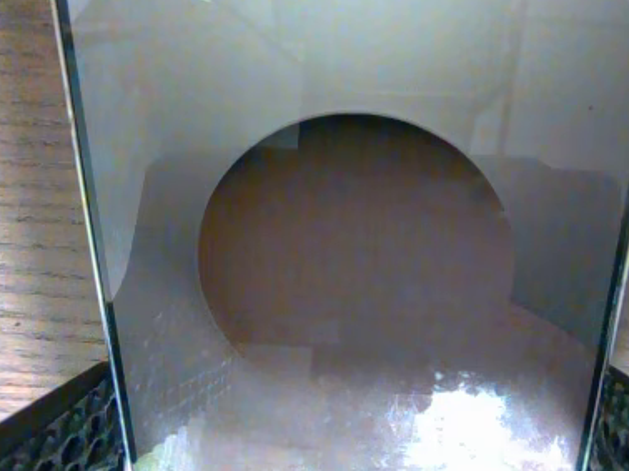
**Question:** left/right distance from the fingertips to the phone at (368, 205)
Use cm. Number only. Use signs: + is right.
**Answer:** 0.3

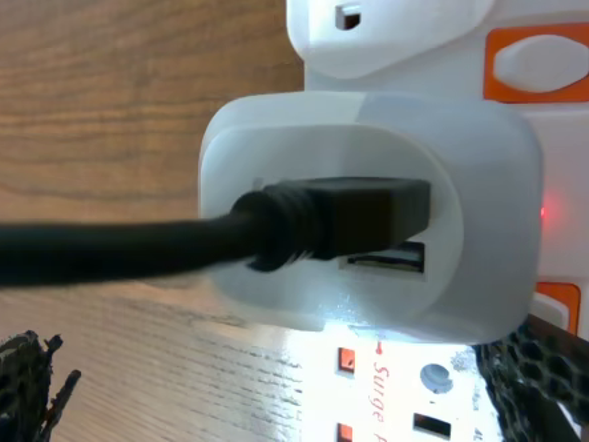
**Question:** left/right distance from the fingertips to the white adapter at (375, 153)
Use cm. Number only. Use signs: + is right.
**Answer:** 2.2

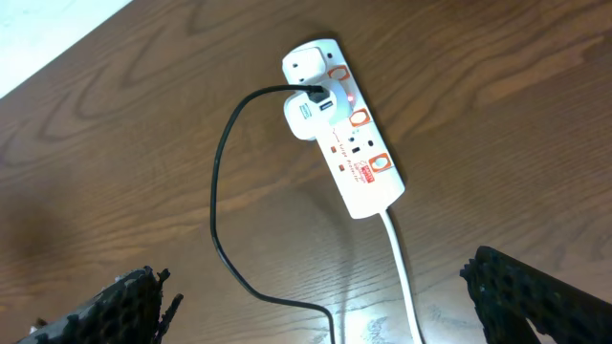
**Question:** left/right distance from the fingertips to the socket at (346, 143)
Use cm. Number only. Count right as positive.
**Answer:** 4.6

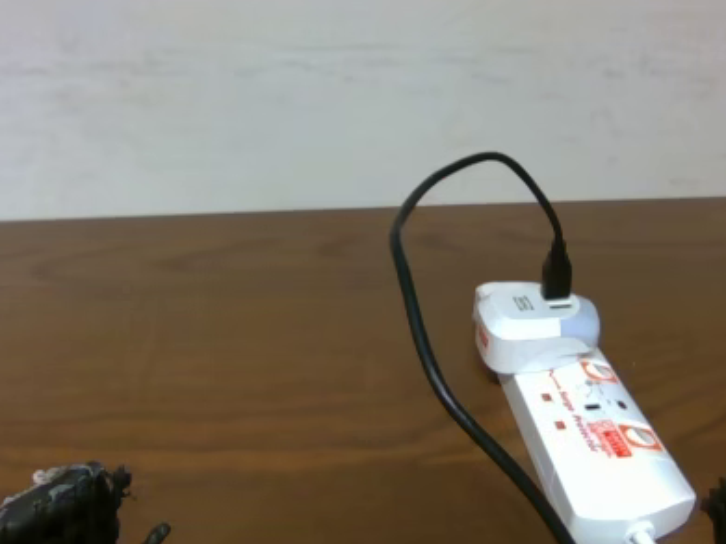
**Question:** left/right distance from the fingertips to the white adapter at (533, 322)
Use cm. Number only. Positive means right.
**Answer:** 7.1

